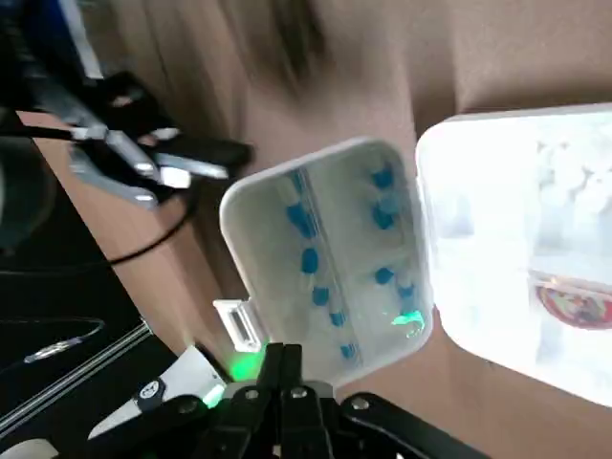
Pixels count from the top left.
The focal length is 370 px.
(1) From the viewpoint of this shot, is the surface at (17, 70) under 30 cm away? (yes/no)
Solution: Yes
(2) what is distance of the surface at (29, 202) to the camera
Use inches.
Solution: 8.5 in
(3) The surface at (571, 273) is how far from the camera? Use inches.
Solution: 5.0 in
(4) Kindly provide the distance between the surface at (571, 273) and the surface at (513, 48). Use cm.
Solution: 7.8 cm
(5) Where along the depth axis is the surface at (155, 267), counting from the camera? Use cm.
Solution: 67.7 cm
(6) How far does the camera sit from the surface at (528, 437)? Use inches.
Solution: 7.9 in
